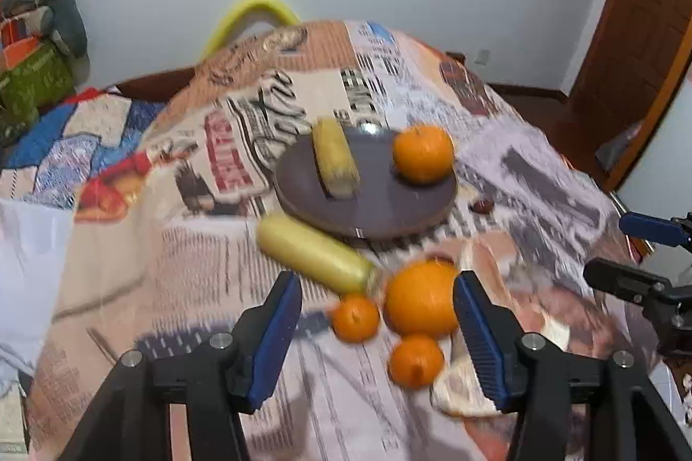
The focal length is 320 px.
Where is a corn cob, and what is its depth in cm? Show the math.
Pixel: (334, 163)
Endpoints: (316, 164), (350, 152)
Apparent size = sqrt((350 - 316)^2 + (164 - 152)^2) = 36 px
Physical size ≈ 3.8 cm
Distance = focal length * physical size / apparent size = 320 * 3.8 / 36 = 33.8 cm
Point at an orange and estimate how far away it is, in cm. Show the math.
Pixel: (423, 154)
Endpoints: (392, 154), (454, 154)
Apparent size = 454 - 392 = 62 px
Physical size ≈ 6.6 cm
Distance = focal length * physical size / apparent size = 320 * 6.6 / 62 = 34.1 cm
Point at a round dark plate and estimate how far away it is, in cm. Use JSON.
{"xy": [373, 207], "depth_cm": 32.6}
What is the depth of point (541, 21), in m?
1.67
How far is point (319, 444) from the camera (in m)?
0.16
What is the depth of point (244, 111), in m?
0.41
